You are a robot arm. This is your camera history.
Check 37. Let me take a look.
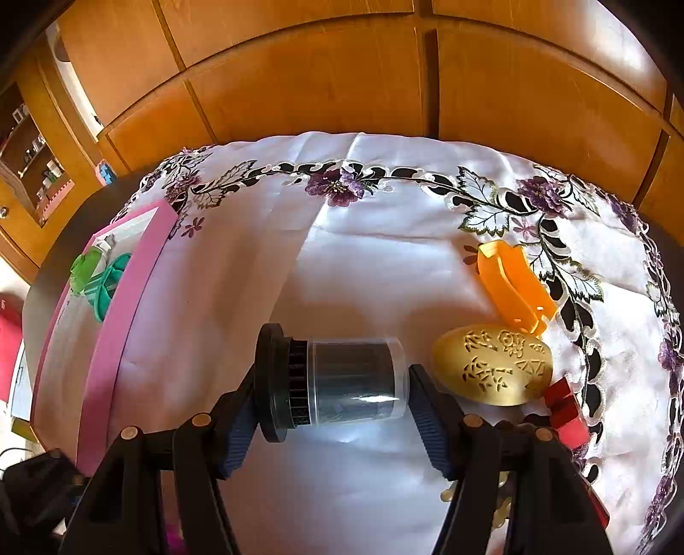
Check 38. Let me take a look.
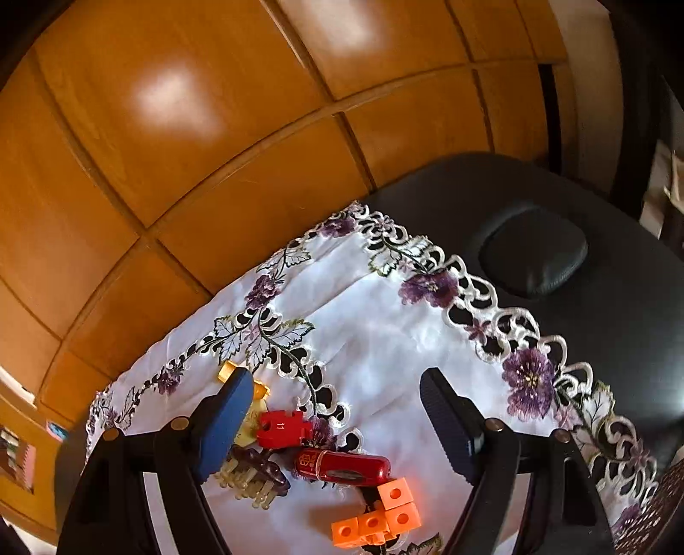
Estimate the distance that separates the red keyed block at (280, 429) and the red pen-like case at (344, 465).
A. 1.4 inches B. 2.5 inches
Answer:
B
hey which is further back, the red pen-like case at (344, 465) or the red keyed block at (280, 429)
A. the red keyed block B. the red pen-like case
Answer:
A
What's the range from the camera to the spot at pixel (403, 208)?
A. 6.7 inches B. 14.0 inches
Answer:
B
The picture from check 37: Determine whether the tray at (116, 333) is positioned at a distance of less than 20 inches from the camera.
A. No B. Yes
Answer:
B
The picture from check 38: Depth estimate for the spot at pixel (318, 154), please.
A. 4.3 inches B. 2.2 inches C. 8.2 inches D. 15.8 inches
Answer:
D
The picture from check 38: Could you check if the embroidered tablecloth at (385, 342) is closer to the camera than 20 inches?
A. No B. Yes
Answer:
B
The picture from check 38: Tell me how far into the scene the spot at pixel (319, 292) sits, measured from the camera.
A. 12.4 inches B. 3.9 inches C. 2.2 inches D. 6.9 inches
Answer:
A
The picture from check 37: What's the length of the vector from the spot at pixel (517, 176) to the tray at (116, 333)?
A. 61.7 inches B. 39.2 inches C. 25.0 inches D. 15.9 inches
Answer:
D
